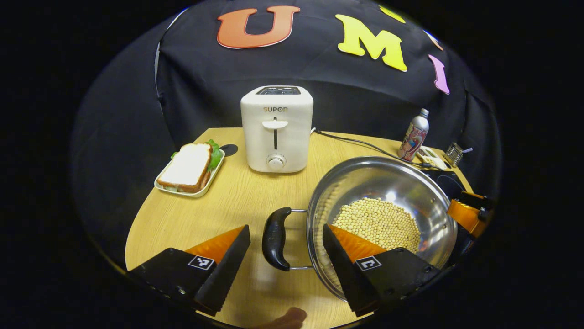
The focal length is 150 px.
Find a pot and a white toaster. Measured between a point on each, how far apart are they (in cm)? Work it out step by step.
Pot: at (372, 177), depth ≈ 22.3 cm
White toaster: at (276, 105), depth ≈ 18.5 cm
Offset across the image ≈ 19.7 cm
Depth offset = 22.3 - 18.5 = 3.8 cm
Total distance = sqrt(offset across the image^2 + depth offset^2) = sqrt(19.7^2 + 3.8^2) = 20.1 cm
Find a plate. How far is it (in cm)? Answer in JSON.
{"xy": [201, 192], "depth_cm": 20.7}
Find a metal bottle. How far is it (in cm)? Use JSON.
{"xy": [410, 138], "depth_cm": 30.4}
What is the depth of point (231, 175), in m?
0.264
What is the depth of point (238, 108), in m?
0.449
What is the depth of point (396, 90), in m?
0.413
